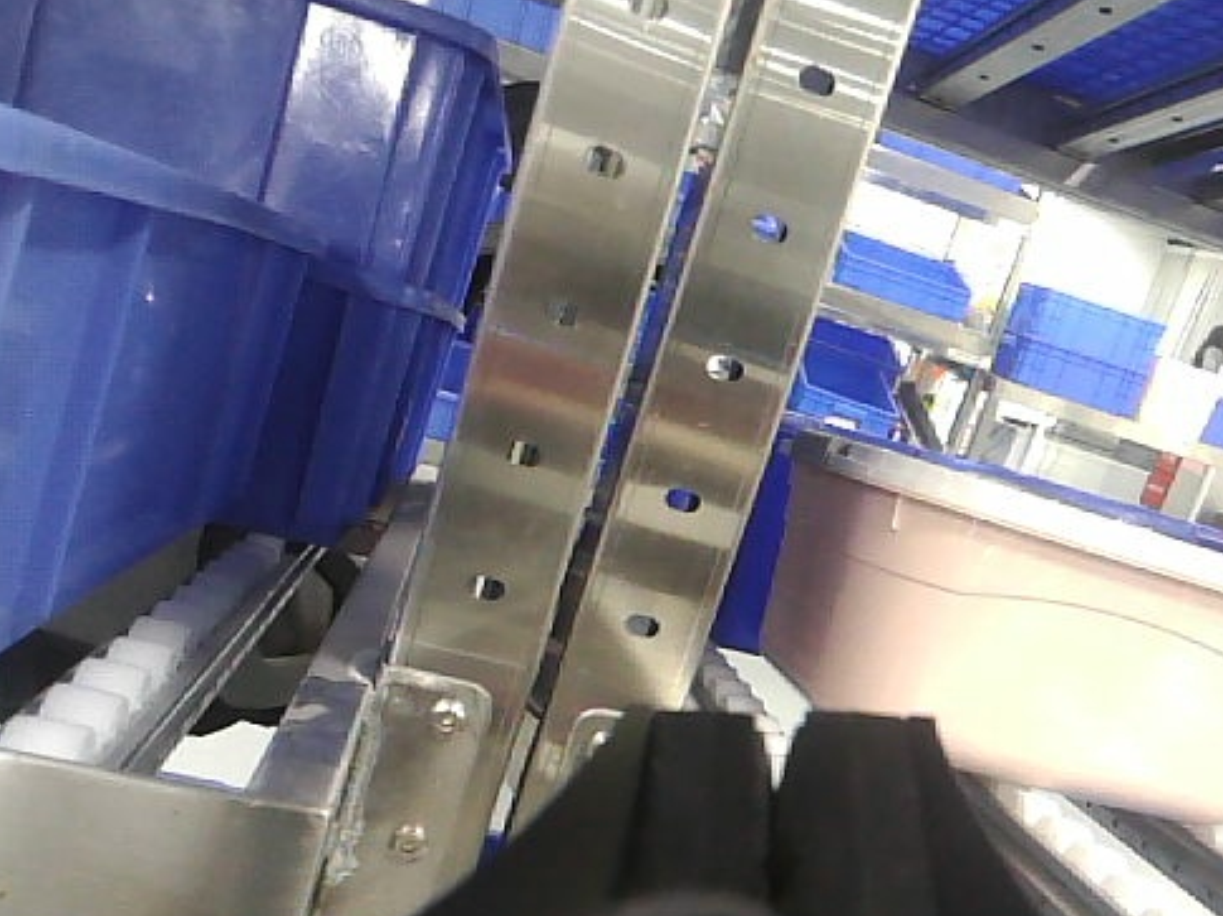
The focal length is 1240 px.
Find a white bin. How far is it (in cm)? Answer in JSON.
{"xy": [1057, 647], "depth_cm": 66.5}
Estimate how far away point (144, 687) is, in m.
0.45
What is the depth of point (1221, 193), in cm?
118.2
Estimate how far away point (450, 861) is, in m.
0.44
